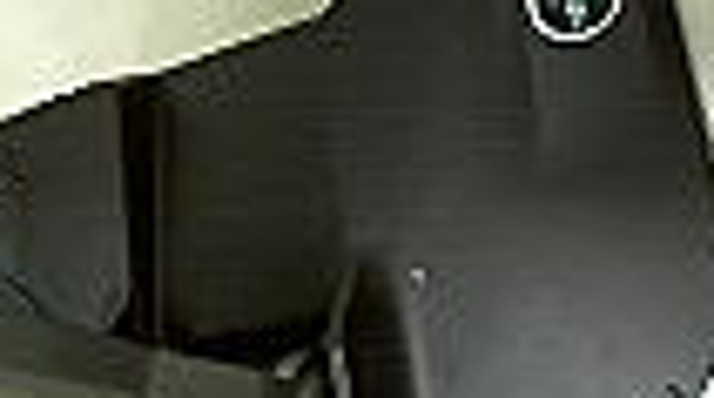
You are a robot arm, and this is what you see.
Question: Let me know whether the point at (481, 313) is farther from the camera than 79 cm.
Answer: nope

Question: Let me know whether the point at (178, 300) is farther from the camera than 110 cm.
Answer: nope

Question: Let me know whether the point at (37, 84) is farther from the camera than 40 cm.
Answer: yep

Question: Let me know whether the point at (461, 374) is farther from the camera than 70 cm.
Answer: nope

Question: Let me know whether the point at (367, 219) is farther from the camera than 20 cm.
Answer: yep

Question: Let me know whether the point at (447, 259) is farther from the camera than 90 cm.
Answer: nope

